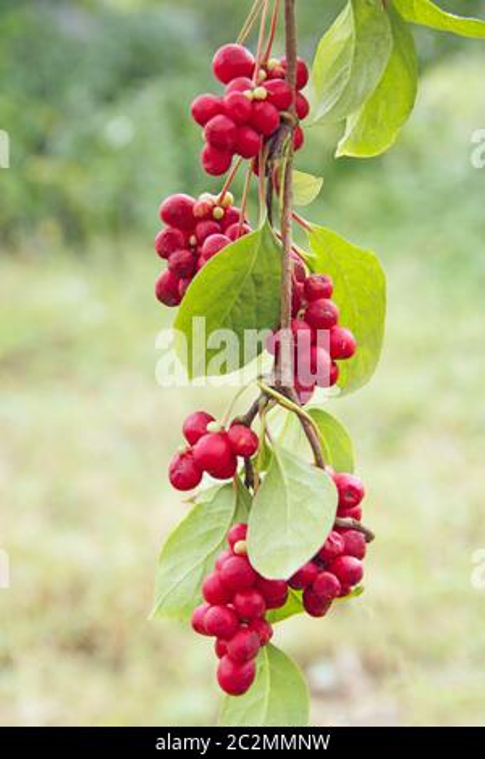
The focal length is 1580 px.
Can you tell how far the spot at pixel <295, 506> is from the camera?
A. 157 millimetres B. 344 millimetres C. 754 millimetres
B. 344 millimetres
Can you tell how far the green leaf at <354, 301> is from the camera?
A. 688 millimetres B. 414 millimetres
B. 414 millimetres
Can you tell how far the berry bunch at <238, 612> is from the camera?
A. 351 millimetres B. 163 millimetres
A. 351 millimetres
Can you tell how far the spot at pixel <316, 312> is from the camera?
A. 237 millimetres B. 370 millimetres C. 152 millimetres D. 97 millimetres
B. 370 millimetres
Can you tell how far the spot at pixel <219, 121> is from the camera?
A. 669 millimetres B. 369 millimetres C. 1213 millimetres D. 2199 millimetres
B. 369 millimetres
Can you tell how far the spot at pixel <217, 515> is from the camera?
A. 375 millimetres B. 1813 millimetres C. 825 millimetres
A. 375 millimetres
